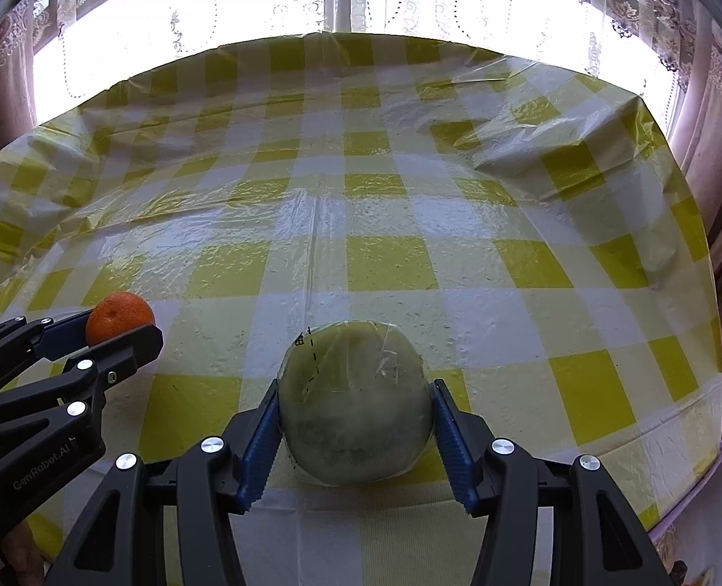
Prompt: How much distance separates the camera from pixel column 312, row 502 in inches?
Response: About 4.1 inches

Prompt: At what distance from the camera does pixel column 288, row 170 appear in inches?
Response: About 12.2 inches

Prompt: Is pixel column 457, row 401 further away from the camera than pixel column 194, row 227? Reply YES or NO.
Response: NO

Prompt: Quick one: pixel column 247, row 490 nearer the lens than pixel column 332, row 524? Reply YES or NO.
Response: YES

Prompt: Give the depth of pixel column 350, row 92 relative to the camera. Use inches.
Response: About 15.6 inches

